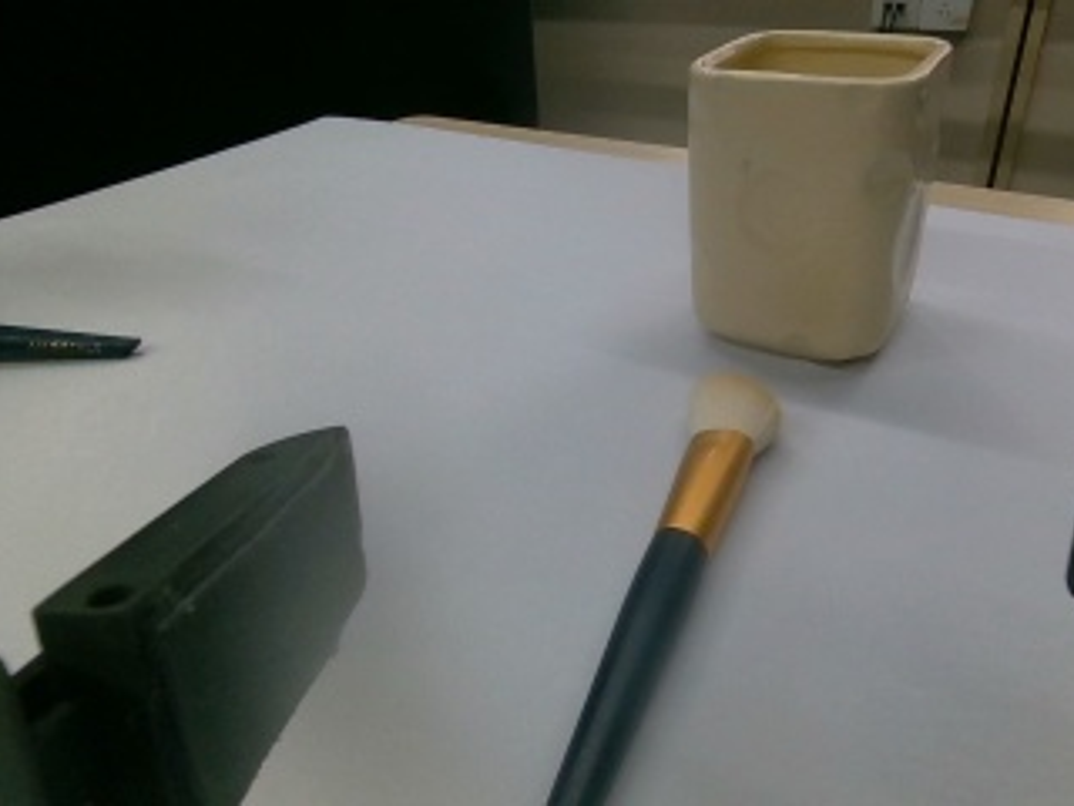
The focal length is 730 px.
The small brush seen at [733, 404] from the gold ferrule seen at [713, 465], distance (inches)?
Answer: 1.1 in.
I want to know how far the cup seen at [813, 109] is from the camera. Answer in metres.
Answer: 0.234 m.
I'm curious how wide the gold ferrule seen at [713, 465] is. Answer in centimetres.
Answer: 1.8 cm.
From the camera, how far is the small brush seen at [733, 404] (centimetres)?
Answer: 24.3 cm.
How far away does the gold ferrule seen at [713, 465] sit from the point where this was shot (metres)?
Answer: 0.225 m.
